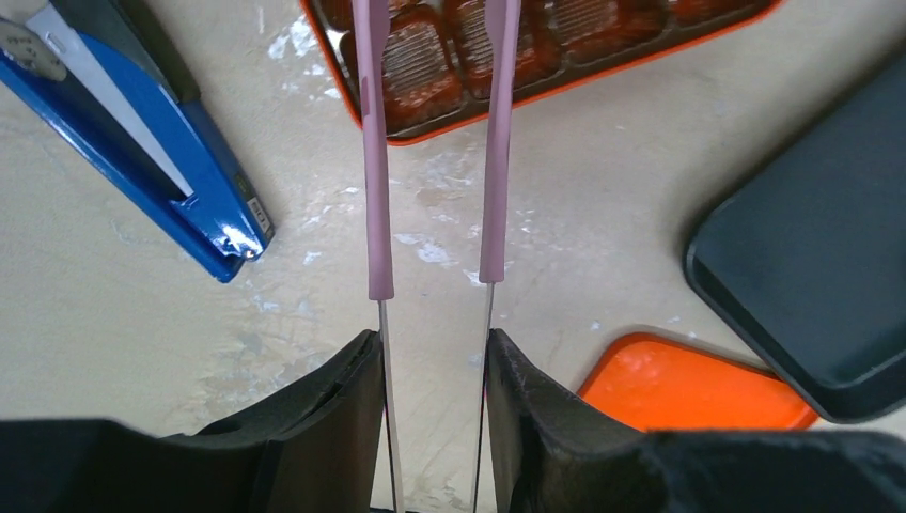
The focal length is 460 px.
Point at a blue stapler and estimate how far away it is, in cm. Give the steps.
Pixel: (92, 66)
Edge pixels: (99, 170), (189, 73)
Size in pixels = sqrt((189 - 99)^2 + (170 - 73)^2) = 132 px
Physical size ≈ 6.3 cm
Distance = focal length * physical size / size in pixels = 460 * 6.3 / 132 = 22.0 cm
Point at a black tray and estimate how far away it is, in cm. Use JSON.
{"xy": [797, 250], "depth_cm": 29.2}
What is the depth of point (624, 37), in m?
0.202
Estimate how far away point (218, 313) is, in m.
0.298
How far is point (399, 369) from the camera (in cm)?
32.7
